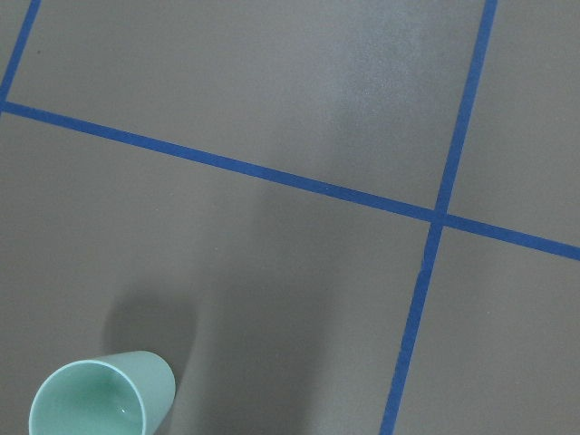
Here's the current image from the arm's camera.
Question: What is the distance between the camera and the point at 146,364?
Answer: The depth is 30.3 cm.

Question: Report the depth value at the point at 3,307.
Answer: About 35.8 cm from the camera.

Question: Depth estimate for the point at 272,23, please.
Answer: The camera is 36.9 cm from the point at 272,23.

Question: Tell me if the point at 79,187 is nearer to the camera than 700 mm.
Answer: Yes

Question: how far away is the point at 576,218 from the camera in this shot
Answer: Around 33.2 cm.

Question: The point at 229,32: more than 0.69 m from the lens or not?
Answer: No

